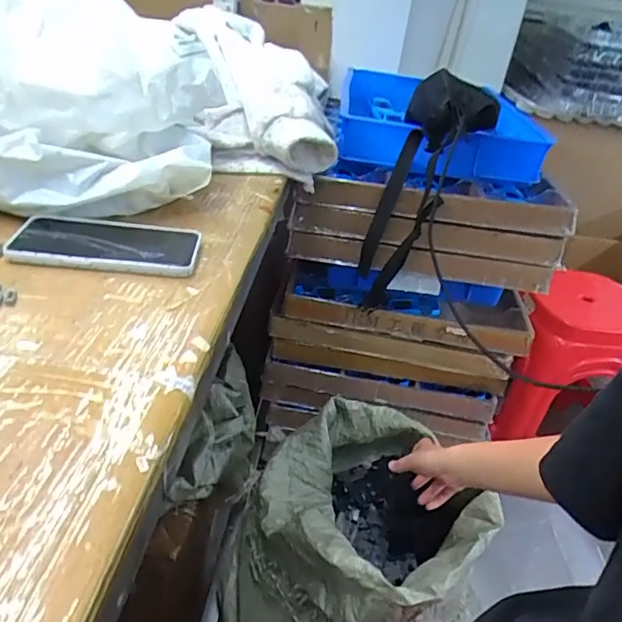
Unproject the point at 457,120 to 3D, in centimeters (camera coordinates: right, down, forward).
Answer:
(22.2, -28.9, 79.0)

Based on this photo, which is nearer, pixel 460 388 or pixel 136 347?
pixel 136 347

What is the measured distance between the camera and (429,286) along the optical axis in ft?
3.203

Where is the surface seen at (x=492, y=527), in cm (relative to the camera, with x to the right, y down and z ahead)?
(23.8, 28.4, 68.2)

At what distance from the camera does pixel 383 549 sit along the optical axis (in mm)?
725

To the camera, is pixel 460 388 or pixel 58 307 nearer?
pixel 58 307

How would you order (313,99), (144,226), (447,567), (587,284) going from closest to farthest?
(144,226)
(447,567)
(313,99)
(587,284)

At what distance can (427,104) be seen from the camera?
0.886 meters

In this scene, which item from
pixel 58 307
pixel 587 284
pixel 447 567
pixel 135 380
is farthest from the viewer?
pixel 587 284

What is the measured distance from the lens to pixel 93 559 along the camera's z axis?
0.259 metres

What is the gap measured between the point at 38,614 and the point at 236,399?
26.09 inches

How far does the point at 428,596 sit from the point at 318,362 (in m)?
0.516

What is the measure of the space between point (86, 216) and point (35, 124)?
11.6 cm

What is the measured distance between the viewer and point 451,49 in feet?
4.924

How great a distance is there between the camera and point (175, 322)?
42.1cm

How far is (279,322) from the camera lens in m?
1.000

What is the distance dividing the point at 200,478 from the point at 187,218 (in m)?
0.405

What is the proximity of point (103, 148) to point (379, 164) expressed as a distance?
50.6 centimetres

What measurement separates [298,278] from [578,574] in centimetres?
87.2

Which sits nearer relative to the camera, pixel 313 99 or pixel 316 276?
pixel 313 99

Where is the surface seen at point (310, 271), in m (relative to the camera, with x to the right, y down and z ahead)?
(-0.001, -0.082, 1.069)

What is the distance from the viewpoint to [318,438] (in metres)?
0.831

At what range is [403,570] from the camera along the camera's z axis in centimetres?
70.9
